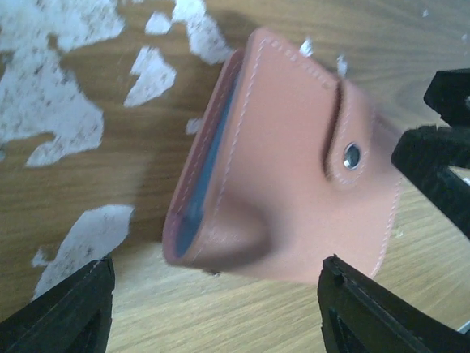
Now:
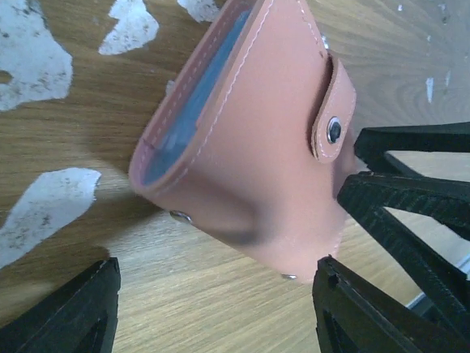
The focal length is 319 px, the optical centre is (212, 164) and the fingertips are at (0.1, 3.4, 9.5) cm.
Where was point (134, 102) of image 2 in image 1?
[159, 143]
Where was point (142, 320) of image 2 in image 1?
[179, 338]
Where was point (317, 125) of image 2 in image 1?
[331, 157]
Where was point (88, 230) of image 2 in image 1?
[125, 258]
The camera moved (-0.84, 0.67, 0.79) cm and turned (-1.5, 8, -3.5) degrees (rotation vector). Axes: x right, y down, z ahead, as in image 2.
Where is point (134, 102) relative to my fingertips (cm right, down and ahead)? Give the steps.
Match in image 1: (159, 143)
Lens distortion: small
Corrected for the turn = (159, 143) rotated by (1.5, -8, 3.5) degrees = (113, 129)
Disparity in y = 129 − 102 = 27 px
Pixels from centre = 129 − 164 = -35 px
Depth = (focal length × move down − pixels from centre × move ahead) ÷ disparity = (319 × 0.67 − (-35) × 0.79) ÷ 27 = (213.73 − (-27.65)) ÷ 27 = 241.38 ÷ 27 = 8.9 cm
Right of the camera = (x − centre x) × depth ÷ focal length = (134 − 212) × 8.9 ÷ 319 = -2.2 cm
Down from the camera = (y − centre y) × depth ÷ focal length = (102 − 164) × 8.9 ÷ 319 = -1.7 cm
From the fingertips = (right, down, depth) − fingertips = (-2.2, -1.7, 8.9) − (0.1, 3.4, 9.5) = (-2.3, -5.1, -0.6) cm
If I closed now, would that point be between the fingertips? no
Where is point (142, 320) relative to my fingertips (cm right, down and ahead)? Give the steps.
Match in image 1: (179, 338)
Lens distortion: small
Corrected for the turn = (179, 338) rotated by (1.5, -8, 3.5) degrees = (123, 328)
Disparity in x = 123 − 142 = -19 px
Pixels from centre = 123 − 212 = -89 px
Depth = (focal length × move right − pixels from centre × move ahead) ÷ disparity = (319 × (-0.84) − (-89) × 0.79) ÷ (-19) = (-267.96 − (-70.31)) ÷ (-19) = -197.65 ÷ (-19) = 10.4 cm
Right of the camera = (x − centre x) × depth ÷ focal length = (142 − 212) × 10.4 ÷ 319 = -2.3 cm
Down from the camera = (y − centre y) × depth ÷ focal length = (320 − 164) × 10.4 ÷ 319 = 5.1 cm
From the fingertips = (right, down, depth) − fingertips = (-2.3, 5.1, 10.4) − (0.1, 3.4, 9.5) = (-2.4, 1.7, 0.9) cm
If I closed now, would that point be between the fingertips? no
